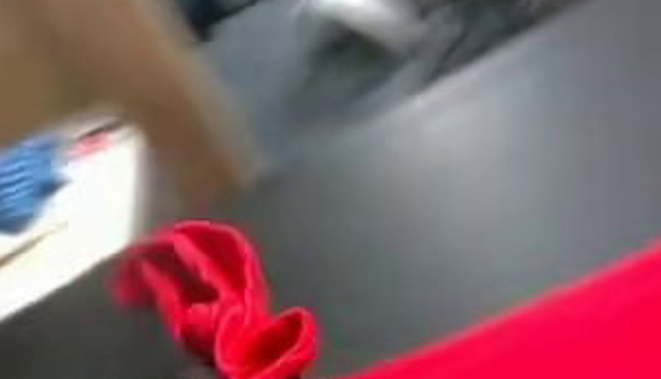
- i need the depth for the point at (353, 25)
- The camera is 329.3cm from the point at (353, 25).
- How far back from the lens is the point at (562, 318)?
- Roughly 31.7cm.
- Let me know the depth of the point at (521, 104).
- Looks like 52.4cm.
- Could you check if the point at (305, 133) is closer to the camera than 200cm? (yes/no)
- No.
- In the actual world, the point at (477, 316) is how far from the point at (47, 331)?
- Best guess: 35.6cm.
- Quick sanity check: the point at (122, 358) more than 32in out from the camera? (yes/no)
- No.
